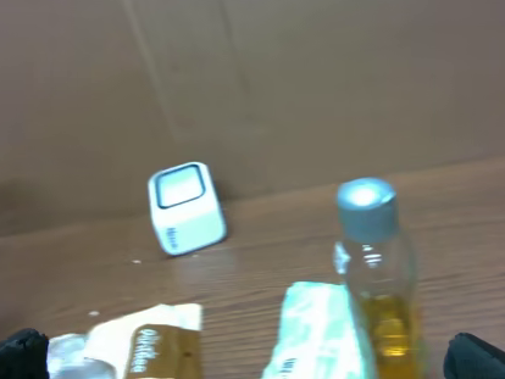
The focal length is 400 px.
I need to center on the scanner. Shift left or right?
(A) right
(B) left
B
The bottle — how far ahead of the fingertips along the approach axis?
(A) 0.170 meters
(B) 0.102 meters
B
Determine the axial distance between the fingertips and the scanner.
(A) 0.951 meters
(B) 0.625 meters
(C) 0.411 meters
(D) 0.270 meters
C
Please report the left/right offset of the bottle from the gripper.
(A) left 0.065 meters
(B) right 0.065 meters
B
